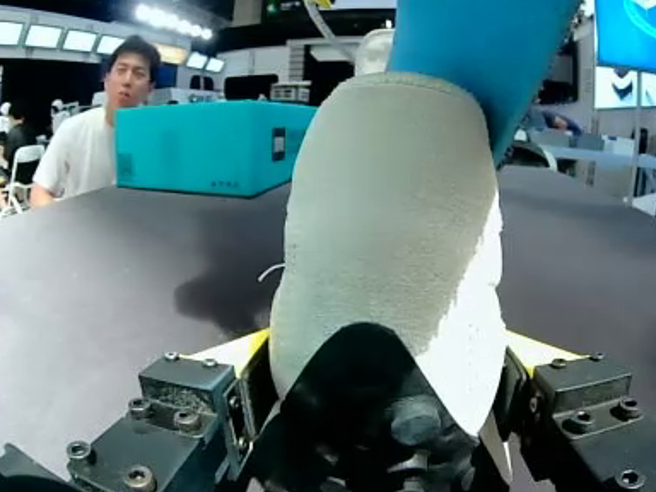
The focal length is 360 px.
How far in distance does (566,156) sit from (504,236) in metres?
1.87

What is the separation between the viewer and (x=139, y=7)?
4.84 metres

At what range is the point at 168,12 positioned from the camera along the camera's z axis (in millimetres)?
5031

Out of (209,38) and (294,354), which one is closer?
(294,354)

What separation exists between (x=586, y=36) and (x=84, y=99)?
8501mm

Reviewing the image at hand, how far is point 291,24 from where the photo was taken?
521.6 cm

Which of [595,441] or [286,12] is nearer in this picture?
[595,441]

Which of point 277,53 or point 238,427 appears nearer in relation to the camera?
point 238,427

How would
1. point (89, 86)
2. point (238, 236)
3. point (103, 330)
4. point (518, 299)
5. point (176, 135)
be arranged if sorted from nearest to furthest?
point (103, 330) → point (518, 299) → point (238, 236) → point (176, 135) → point (89, 86)

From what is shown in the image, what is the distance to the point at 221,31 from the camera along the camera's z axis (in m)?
5.31

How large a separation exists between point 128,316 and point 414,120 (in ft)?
0.69

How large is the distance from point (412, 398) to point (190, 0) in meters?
6.96

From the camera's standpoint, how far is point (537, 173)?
817mm

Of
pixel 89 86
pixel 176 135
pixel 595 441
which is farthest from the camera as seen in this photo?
pixel 89 86

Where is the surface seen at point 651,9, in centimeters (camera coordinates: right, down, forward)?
(125.7, -90.9, 75.0)

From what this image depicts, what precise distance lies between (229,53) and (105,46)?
8.222 ft

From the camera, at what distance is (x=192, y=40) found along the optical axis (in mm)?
5338

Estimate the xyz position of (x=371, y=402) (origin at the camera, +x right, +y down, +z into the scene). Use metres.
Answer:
(0.007, 0.028, 0.060)

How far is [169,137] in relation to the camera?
1.714 feet

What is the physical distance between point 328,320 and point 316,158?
0.03m

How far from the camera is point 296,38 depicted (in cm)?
529.2

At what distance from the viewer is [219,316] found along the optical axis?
21.4 cm

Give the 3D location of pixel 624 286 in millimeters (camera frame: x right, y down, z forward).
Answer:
(236, 43, 220)
